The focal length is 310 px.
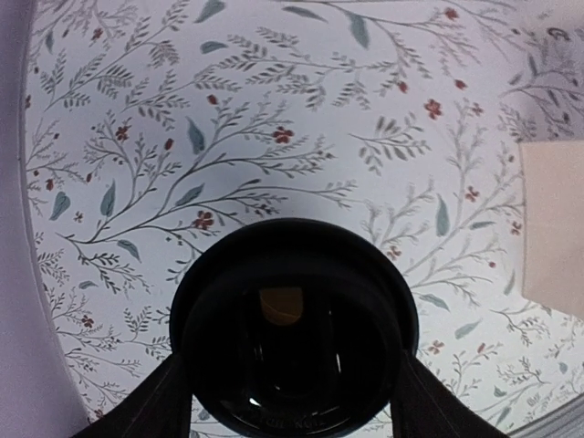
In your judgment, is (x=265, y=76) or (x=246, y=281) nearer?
(x=246, y=281)

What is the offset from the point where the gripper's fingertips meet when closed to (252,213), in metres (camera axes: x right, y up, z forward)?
(-0.029, 0.053, 0.144)

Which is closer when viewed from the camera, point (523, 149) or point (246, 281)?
point (246, 281)

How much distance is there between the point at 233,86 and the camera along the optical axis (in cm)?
23.1

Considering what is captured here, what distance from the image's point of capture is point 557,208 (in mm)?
197

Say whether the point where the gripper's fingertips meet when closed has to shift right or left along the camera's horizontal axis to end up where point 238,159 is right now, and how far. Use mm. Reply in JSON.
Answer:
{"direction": "left", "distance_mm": 39}

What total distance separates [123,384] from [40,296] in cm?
12.8

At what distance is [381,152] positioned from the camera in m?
0.234

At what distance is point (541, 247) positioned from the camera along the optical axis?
22.1 centimetres

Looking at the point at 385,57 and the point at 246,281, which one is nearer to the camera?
the point at 246,281

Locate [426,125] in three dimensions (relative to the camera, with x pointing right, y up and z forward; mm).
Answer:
(113, 73, 231)

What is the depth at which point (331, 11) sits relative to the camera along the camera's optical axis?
225 millimetres

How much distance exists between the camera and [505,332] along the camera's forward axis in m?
0.244

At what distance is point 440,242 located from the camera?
0.238 meters

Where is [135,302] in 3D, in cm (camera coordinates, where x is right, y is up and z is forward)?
(-13.6, -7.8, 24.5)

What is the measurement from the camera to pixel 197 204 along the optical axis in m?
0.238

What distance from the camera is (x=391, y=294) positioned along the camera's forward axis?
94 millimetres

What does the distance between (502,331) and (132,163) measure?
378mm

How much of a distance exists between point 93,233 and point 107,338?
0.336 ft

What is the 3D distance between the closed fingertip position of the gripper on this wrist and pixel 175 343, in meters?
0.041

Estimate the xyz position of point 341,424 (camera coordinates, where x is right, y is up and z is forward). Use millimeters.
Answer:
(18, -73, 91)

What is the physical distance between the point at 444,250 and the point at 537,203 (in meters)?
0.106

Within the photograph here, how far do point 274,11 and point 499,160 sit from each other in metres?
0.236

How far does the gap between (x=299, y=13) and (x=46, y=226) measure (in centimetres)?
30.7

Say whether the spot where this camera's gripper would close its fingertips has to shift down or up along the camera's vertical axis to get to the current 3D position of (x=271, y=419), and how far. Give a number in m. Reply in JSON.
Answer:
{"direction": "down", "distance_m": 0.018}
